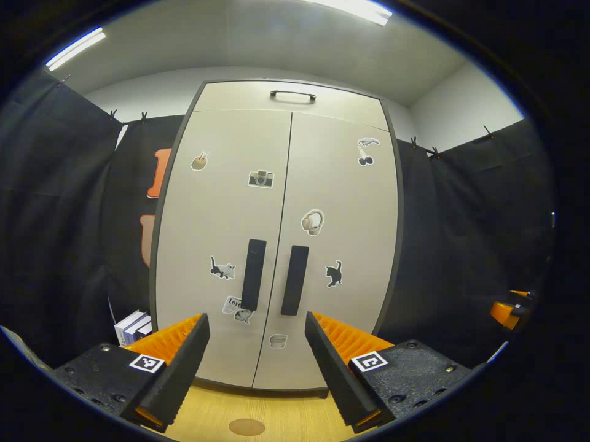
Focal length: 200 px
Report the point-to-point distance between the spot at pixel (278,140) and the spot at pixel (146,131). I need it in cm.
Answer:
98.7 centimetres.
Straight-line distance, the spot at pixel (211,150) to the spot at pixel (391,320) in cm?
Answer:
104.5 centimetres.
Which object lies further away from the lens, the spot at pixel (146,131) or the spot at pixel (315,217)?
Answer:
The spot at pixel (146,131).
